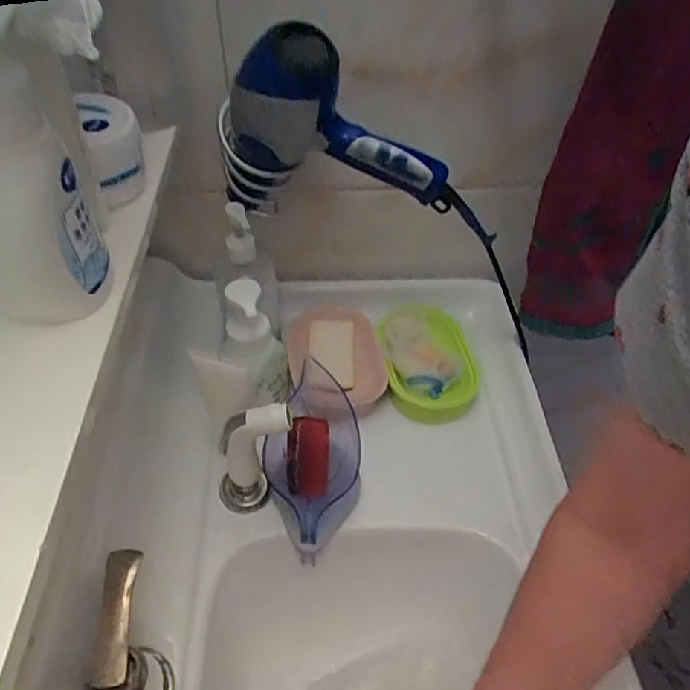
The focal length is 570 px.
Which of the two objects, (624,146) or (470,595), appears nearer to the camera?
(624,146)

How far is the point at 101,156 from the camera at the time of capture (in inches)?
14.79

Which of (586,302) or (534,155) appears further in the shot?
(534,155)

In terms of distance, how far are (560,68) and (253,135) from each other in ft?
1.170

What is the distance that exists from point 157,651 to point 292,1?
52.2cm

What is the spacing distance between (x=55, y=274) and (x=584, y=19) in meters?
0.592

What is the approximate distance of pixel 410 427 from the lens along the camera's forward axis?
64.0 cm

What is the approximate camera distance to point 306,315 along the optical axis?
734mm

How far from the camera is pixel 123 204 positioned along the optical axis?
413 mm

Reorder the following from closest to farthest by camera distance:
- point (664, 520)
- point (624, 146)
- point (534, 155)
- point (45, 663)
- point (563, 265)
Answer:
point (664, 520), point (45, 663), point (624, 146), point (563, 265), point (534, 155)

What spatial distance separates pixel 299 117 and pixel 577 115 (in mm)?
237

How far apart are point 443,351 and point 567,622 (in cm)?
34.2

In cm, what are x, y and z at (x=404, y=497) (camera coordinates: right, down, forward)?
(6.2, 15.9, 59.8)

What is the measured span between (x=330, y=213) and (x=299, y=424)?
10.84 inches

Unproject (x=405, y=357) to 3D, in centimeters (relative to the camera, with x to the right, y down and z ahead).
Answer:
(7.0, 1.4, 66.1)

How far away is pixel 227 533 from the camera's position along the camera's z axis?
0.569 meters

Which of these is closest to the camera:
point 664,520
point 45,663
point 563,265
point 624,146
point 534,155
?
point 664,520

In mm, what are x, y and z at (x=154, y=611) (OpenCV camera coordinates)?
(-166, 233, 500)

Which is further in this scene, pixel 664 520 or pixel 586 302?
pixel 586 302

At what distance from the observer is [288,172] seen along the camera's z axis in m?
0.564

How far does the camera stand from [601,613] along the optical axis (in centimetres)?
37.6

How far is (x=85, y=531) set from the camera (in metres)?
0.496

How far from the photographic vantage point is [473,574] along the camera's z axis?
0.591m
